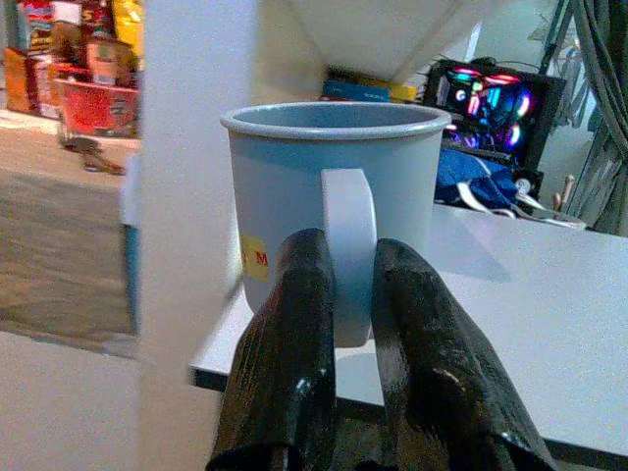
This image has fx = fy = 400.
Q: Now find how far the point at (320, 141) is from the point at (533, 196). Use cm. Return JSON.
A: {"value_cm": 113.3}
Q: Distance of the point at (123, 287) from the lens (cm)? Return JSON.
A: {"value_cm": 39.9}
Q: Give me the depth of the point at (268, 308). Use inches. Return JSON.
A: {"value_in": 2.7}
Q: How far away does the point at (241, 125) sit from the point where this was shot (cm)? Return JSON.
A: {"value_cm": 12.7}
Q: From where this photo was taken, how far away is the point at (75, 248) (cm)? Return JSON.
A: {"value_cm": 39.0}
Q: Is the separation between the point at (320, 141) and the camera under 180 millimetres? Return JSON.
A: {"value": true}
